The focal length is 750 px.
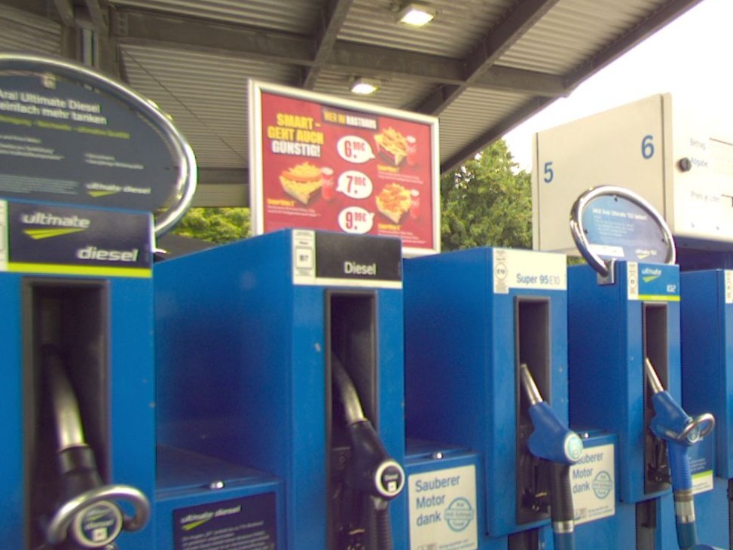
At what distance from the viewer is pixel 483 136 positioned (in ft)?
5.07

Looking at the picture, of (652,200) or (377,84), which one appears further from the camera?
(652,200)

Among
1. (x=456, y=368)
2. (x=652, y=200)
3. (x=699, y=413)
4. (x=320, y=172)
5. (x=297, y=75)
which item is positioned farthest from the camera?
(x=699, y=413)

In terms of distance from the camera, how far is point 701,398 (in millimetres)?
17464

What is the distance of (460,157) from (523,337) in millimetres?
470

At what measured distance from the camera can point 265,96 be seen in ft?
4.96

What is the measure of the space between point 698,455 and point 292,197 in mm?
8984

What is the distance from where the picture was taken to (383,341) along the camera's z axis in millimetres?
32764

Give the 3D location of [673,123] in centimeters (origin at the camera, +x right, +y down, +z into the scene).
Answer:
(75, -36, 177)

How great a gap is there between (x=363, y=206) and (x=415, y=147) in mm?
180

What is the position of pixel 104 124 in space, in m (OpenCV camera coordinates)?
(-0.35, -0.19, 1.11)

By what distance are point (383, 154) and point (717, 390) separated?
21.1 metres

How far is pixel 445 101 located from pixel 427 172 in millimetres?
159

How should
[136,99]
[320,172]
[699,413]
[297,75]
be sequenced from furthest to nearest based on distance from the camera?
[699,413] > [297,75] > [320,172] > [136,99]

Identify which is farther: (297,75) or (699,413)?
(699,413)

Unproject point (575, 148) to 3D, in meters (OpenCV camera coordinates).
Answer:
(0.61, -0.36, 2.16)

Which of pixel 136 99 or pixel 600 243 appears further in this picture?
pixel 600 243

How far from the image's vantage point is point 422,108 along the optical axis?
1.71 m

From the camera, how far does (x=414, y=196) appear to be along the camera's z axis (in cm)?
172

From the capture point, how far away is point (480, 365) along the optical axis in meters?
2.10

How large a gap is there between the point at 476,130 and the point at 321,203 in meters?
0.36

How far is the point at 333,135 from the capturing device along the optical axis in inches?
63.9

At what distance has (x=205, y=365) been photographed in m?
2.32
